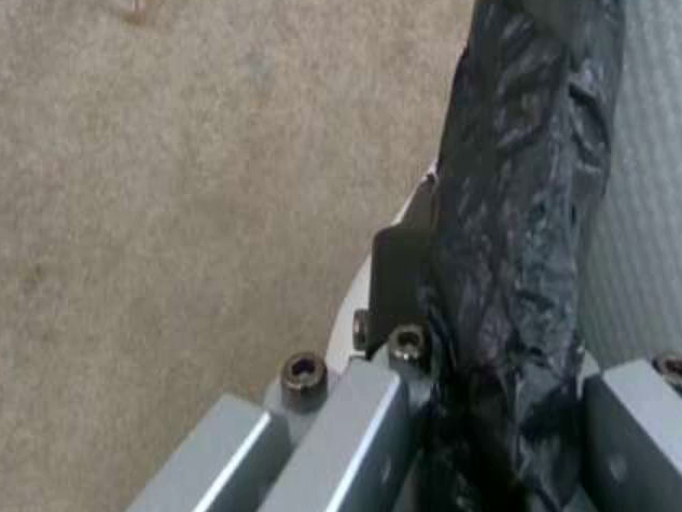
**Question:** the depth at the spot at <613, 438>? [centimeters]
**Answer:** About 8.1 centimeters

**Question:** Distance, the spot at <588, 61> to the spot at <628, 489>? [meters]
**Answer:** About 0.055 meters

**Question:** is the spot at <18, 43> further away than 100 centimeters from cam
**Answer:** Nope

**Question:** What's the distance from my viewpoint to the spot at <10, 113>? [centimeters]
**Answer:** About 44.3 centimeters

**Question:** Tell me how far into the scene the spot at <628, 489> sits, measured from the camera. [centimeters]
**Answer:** About 7.8 centimeters

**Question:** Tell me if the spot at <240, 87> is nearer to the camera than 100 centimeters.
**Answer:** Yep

